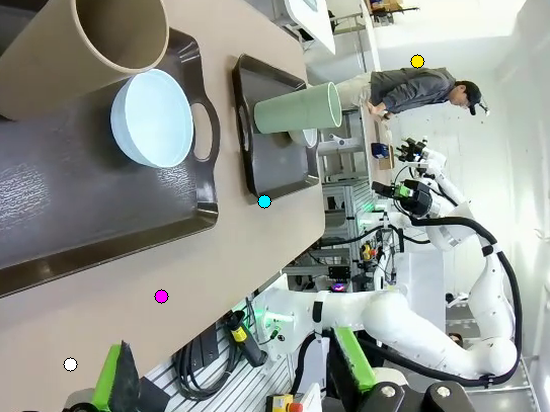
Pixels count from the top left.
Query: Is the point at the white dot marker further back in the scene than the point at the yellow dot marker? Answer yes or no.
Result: No.
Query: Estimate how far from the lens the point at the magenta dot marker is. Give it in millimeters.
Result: 453
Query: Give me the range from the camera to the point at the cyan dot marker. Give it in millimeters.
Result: 683
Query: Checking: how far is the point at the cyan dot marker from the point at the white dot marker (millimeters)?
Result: 451
